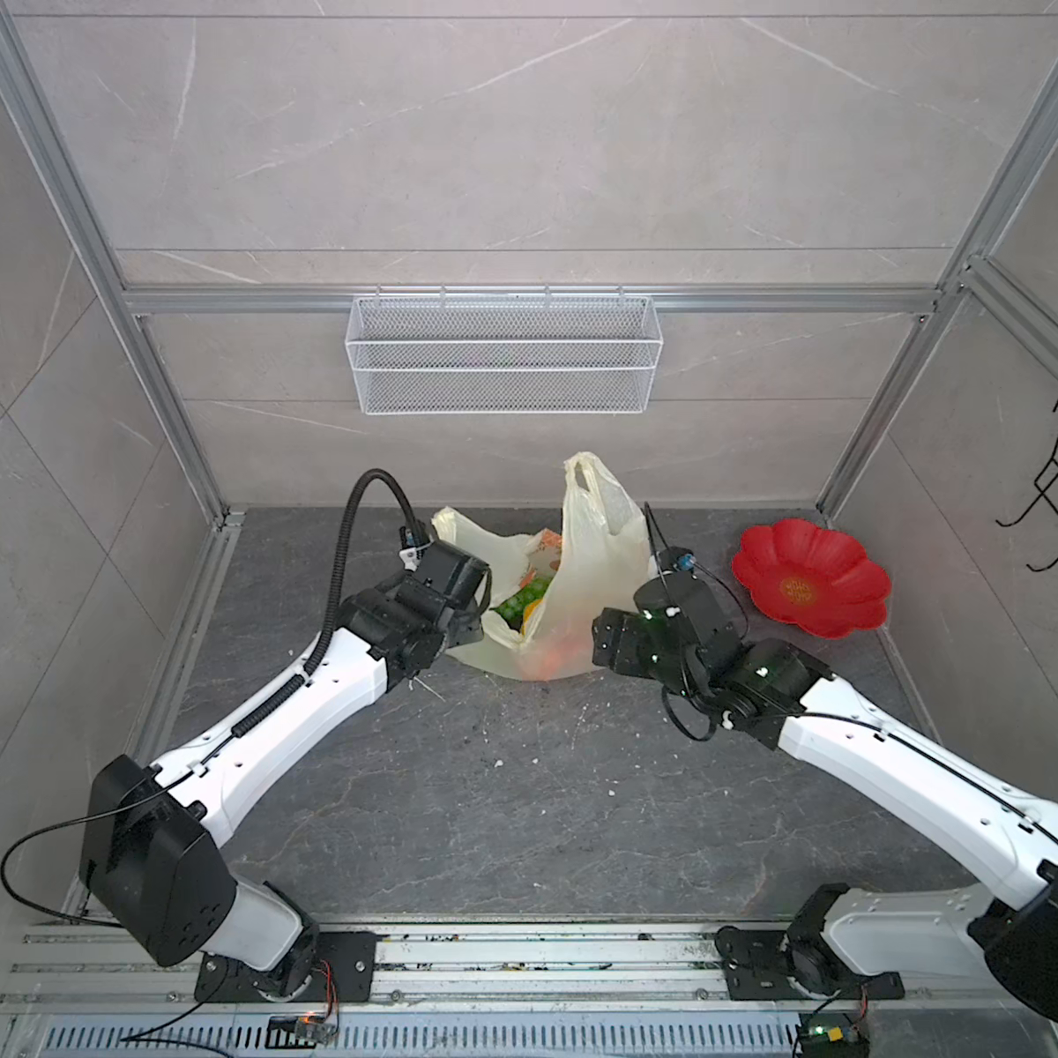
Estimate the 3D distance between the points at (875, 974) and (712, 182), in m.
0.904
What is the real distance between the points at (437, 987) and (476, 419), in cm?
83.5
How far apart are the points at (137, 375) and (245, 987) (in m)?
0.865
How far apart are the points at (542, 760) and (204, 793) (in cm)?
56.5
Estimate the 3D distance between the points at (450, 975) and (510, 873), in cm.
13.2
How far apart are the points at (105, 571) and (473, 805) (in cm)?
61.9
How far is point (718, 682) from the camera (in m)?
0.552
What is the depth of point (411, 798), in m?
0.883
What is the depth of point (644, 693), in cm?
98.3
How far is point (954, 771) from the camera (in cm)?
45.9
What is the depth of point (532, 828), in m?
0.859
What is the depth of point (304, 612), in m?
1.079
